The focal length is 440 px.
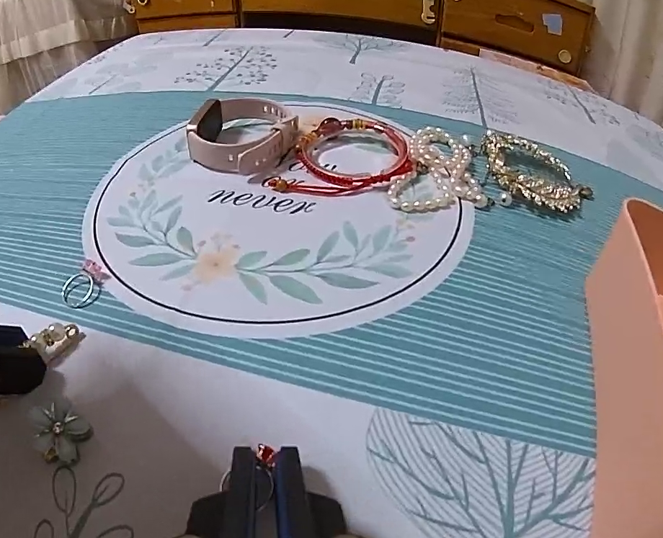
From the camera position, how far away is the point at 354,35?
0.441 m

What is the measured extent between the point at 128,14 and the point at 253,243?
127.2 cm

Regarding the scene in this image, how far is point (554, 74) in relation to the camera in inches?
29.40

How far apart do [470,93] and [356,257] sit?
23.5 cm

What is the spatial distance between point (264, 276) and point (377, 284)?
0.046 meters

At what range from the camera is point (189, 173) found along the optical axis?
9.15 inches

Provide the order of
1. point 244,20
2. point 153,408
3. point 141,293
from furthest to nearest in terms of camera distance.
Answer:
point 244,20 → point 141,293 → point 153,408

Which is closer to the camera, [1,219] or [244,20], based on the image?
[1,219]

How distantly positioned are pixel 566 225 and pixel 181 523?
0.227 m

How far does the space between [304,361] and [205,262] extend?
2.56 inches

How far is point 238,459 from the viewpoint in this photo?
0.104 m

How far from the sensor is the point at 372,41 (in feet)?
1.398

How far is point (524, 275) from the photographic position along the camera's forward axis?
0.187m

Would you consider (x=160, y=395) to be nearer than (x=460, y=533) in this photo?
No

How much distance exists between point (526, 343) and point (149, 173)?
21.1 cm

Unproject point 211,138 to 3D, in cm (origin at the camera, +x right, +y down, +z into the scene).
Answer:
(-6.9, -8.0, 25.1)

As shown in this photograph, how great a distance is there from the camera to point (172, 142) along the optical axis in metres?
0.259

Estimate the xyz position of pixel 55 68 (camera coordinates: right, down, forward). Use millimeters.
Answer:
(-813, -676, 1087)

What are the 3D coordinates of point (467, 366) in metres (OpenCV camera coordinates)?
(0.050, 0.033, 0.151)

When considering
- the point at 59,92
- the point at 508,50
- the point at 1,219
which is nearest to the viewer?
the point at 1,219

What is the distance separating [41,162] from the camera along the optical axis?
0.255m

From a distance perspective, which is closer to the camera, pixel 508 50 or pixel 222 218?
pixel 222 218

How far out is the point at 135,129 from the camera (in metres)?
0.278
